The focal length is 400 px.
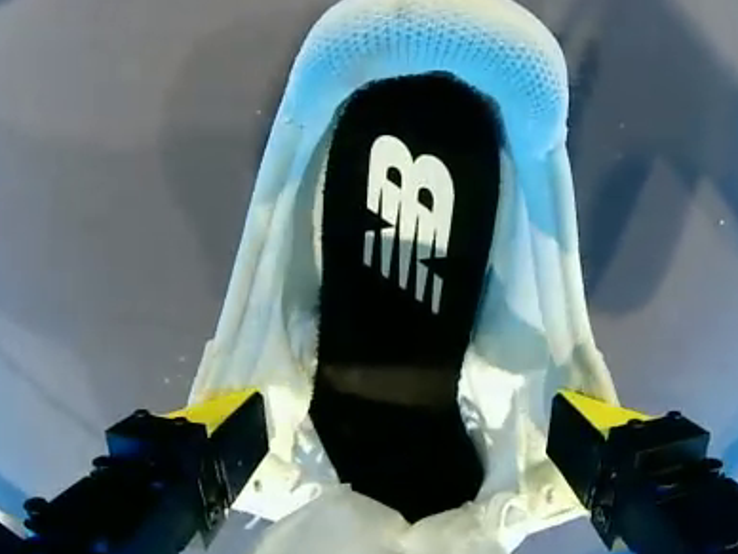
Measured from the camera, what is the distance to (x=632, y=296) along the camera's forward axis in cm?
18.8

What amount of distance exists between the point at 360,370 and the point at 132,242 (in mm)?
126

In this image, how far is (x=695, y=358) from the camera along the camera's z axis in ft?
0.679

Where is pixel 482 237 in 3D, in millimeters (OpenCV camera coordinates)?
(37, -13, 128)

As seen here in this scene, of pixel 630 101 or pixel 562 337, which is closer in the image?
pixel 562 337

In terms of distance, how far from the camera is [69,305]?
18.1 centimetres

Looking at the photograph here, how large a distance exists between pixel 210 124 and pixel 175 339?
0.107m

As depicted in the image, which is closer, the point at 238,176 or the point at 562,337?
the point at 562,337

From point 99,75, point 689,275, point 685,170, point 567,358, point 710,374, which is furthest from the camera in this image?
point 710,374

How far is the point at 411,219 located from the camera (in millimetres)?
131

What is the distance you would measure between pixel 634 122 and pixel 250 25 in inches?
7.48

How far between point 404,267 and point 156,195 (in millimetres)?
120

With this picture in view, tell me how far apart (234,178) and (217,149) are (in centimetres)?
1.5

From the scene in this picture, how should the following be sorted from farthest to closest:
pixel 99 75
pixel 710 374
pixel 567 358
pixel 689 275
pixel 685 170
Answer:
pixel 710 374 → pixel 689 275 → pixel 685 170 → pixel 99 75 → pixel 567 358

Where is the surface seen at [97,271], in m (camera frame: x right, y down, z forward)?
(-0.143, 0.000, 0.176)

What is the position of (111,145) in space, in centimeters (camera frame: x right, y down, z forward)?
(-12.6, -6.0, 15.7)

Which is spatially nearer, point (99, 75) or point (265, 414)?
point (265, 414)

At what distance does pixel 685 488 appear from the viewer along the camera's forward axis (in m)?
0.049

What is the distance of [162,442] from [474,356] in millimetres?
109

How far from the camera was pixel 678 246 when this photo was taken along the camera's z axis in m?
0.180

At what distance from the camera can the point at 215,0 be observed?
0.454ft

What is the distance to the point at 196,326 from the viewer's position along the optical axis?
7.32 inches

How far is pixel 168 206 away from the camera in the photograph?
0.167m
